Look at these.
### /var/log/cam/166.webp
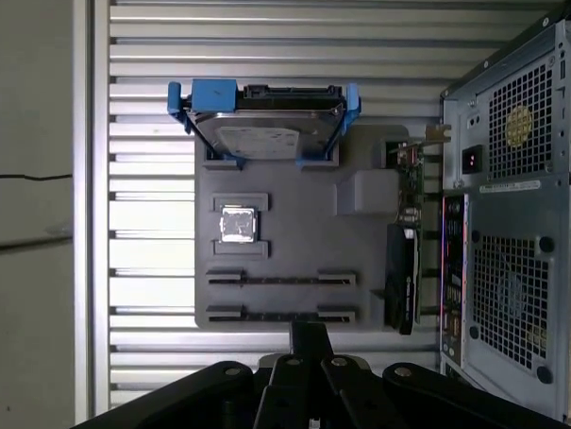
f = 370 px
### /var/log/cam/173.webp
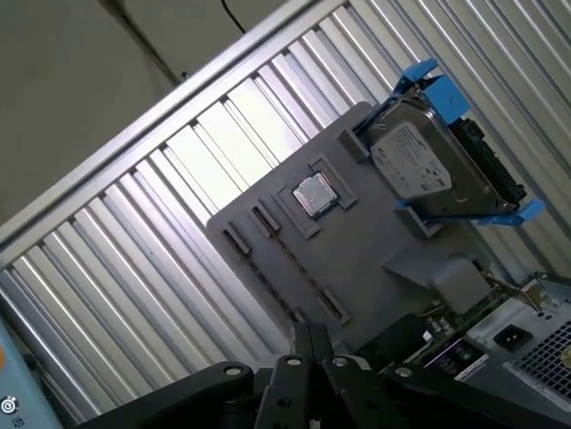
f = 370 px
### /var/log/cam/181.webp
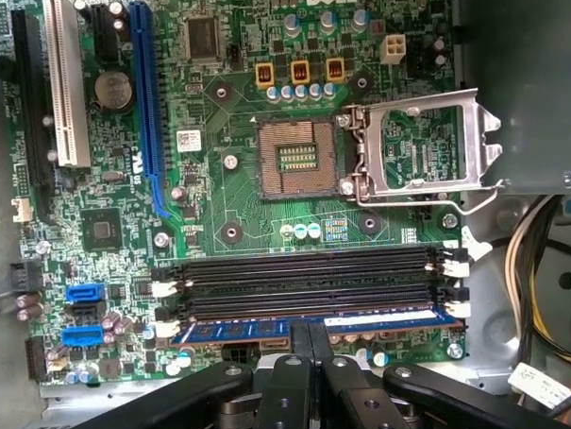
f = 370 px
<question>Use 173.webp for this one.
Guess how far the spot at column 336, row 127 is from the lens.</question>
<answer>I'd say 374 millimeters.</answer>
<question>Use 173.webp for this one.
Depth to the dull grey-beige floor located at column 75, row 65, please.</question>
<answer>The depth is 799 millimeters.</answer>
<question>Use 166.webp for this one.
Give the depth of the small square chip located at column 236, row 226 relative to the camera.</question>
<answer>That's 363 millimeters.</answer>
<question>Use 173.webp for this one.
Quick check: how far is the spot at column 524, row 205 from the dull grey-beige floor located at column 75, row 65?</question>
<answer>888 millimeters</answer>
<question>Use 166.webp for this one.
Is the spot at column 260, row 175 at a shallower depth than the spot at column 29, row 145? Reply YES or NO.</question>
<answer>YES</answer>
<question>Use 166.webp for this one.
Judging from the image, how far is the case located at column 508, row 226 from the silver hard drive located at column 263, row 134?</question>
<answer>It's about 191 millimeters.</answer>
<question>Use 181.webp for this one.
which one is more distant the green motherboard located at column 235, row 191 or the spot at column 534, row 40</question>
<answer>That would be the green motherboard located at column 235, row 191.</answer>
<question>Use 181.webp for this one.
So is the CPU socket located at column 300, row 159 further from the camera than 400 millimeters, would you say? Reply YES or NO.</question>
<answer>NO</answer>
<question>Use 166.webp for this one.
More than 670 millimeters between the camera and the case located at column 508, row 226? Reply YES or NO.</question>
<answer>NO</answer>
